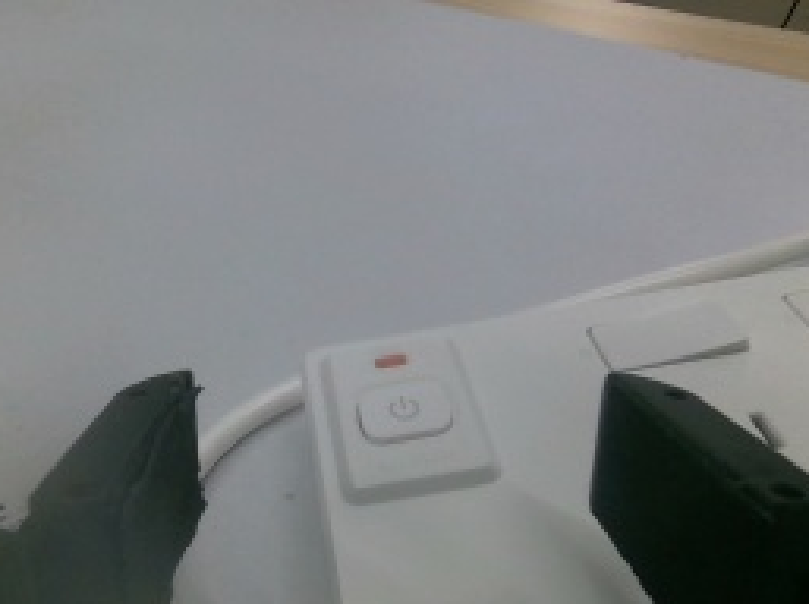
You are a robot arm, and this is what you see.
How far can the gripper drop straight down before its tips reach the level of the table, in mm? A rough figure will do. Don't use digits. Forty-one millimetres.
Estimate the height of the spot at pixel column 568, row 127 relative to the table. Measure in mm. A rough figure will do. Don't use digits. Zero millimetres.
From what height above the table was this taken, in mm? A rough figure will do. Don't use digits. One hundred twenty-nine millimetres.
